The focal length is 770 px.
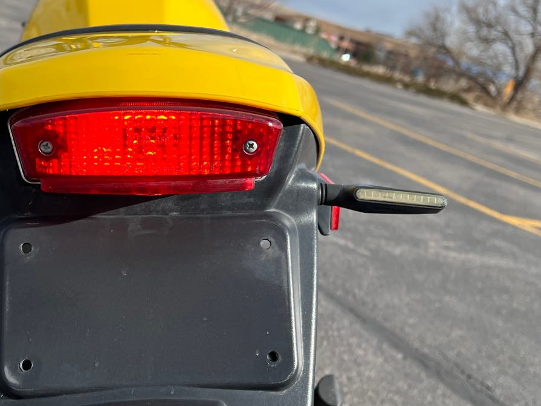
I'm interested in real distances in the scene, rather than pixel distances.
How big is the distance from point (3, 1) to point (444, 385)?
14.7 metres

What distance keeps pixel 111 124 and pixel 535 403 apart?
316cm

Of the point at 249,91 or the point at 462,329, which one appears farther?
the point at 462,329

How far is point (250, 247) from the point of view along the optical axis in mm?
1423

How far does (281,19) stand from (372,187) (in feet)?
126

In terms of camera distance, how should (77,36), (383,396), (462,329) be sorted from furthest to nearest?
(462,329), (383,396), (77,36)

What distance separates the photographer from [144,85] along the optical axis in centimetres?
128

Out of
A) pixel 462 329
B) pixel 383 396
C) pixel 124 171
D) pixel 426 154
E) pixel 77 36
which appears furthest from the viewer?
pixel 426 154

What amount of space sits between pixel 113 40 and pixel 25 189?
1.09ft

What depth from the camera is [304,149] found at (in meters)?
1.54

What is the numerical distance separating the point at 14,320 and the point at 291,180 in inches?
22.9

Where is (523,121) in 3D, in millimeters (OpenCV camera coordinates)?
(9419, -3046, 30598)

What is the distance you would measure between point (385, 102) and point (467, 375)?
1496cm

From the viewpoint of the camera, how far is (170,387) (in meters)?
1.31

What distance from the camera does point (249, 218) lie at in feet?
4.76

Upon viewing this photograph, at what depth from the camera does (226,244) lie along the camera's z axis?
1.42 meters

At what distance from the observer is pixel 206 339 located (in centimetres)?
135

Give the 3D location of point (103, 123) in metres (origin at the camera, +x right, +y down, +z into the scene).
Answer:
(-0.28, -0.13, 1.27)

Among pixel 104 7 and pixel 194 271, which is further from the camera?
pixel 104 7

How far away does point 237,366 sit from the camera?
1.35 m

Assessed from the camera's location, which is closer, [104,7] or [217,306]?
[217,306]

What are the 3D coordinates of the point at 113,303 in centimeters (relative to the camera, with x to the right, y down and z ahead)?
(-28, 18, 134)

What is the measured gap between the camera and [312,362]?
1.39m
